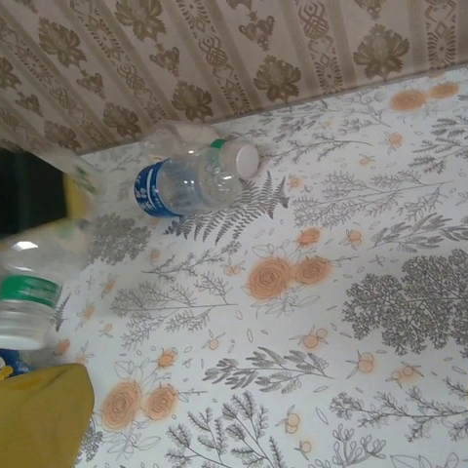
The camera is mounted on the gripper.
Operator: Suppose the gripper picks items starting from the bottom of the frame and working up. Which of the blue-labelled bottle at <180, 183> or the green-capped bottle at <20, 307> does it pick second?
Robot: the blue-labelled bottle
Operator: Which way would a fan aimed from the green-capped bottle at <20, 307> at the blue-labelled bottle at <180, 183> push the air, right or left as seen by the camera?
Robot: right
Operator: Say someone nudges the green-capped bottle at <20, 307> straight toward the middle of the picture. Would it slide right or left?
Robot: right
